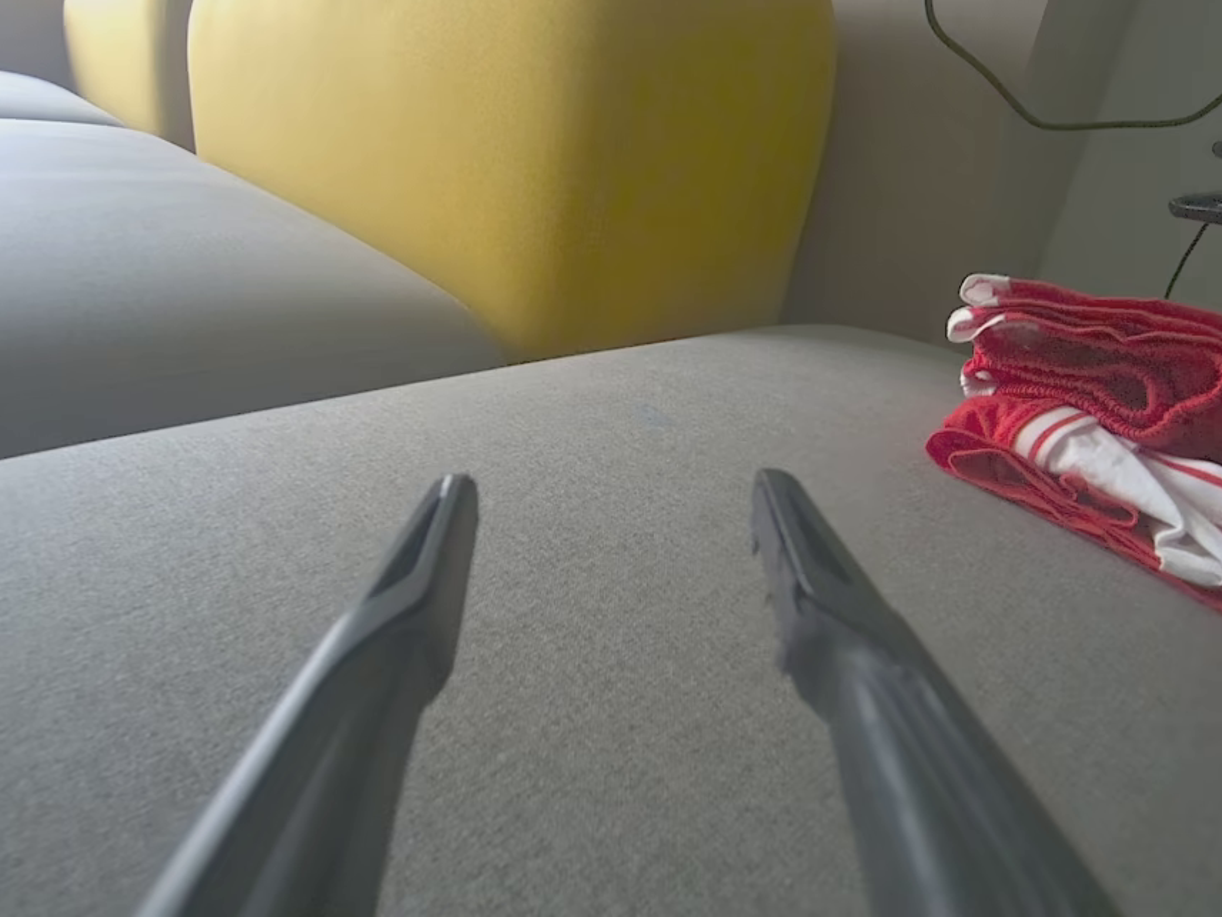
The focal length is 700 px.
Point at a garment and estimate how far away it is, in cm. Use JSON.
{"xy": [1151, 446], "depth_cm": 28.5}
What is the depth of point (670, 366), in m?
0.401
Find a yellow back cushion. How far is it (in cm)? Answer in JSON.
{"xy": [511, 103], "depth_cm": 54.5}
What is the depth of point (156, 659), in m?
0.172
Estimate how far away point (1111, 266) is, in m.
0.674
